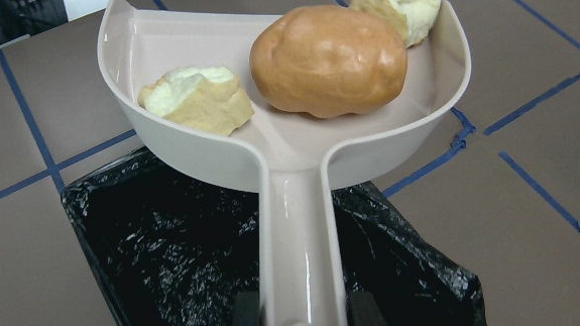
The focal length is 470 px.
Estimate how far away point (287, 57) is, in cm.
22.4
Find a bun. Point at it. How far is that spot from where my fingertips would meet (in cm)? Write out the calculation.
Where the fingertips would meet: at (303, 324), depth ≈ 16.0 cm
Bun: at (330, 61), depth ≈ 21.9 cm
Ahead = object depth - fingertip depth = 21.9 - 16.0 = 5.9 cm
Right of the fingertips ≈ 1.7 cm
Down from the fingertips ≈ -10.2 cm
Distance = √(ahead² + right² + down²) = √(5.9² + 1.7² + (-10.2)²) = 11.9 cm
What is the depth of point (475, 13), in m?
0.715
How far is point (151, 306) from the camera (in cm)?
46.7
